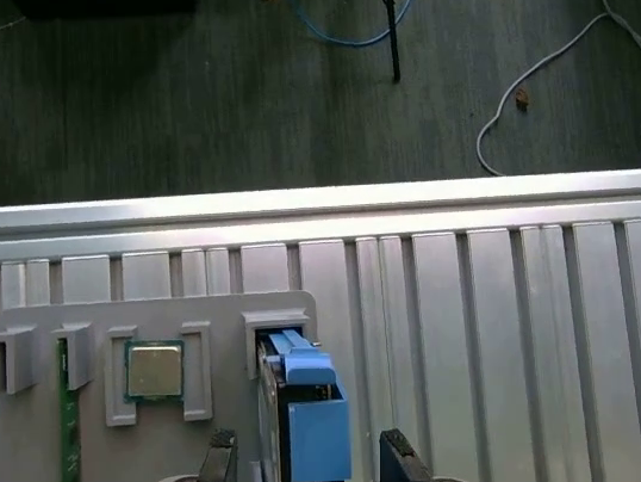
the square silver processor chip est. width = 33 millimetres
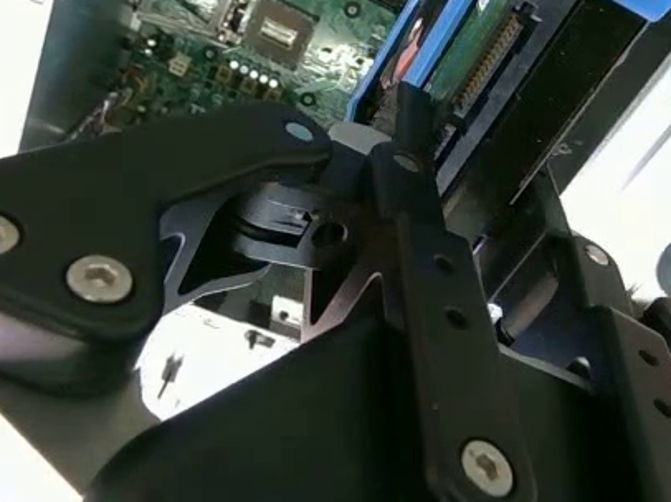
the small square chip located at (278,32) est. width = 42 millimetres
